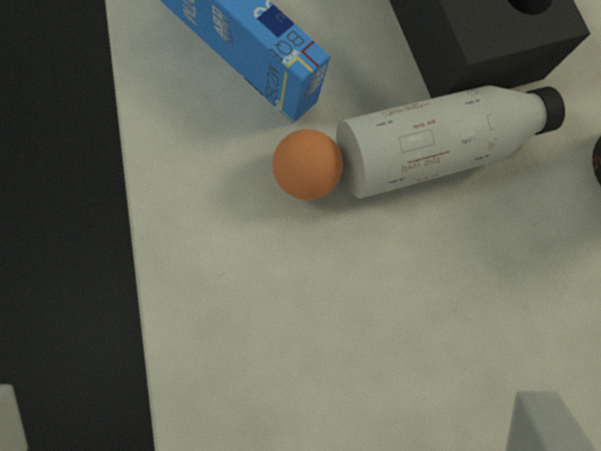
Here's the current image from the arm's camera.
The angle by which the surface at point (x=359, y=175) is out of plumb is 0 deg.
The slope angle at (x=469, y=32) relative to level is 0 deg.
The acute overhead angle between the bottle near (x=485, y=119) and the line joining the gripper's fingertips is 19 deg.
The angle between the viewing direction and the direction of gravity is 16 deg.
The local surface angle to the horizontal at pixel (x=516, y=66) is 90 deg.
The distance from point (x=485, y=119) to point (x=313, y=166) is 10.9 cm.
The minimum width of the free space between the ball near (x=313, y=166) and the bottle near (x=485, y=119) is 0.4 cm.
